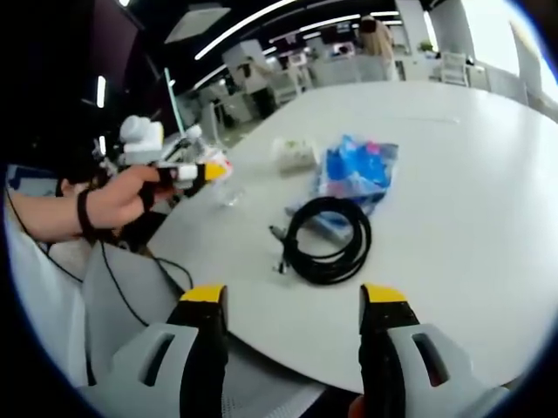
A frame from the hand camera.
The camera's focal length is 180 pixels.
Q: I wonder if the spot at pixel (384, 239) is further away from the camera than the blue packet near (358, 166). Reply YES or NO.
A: NO
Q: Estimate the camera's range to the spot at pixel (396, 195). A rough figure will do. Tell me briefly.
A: Approximately 24 centimeters.
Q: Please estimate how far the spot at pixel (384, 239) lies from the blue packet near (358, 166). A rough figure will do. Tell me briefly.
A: My estimate is 13 centimeters.
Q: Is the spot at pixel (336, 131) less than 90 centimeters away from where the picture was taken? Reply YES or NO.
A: YES
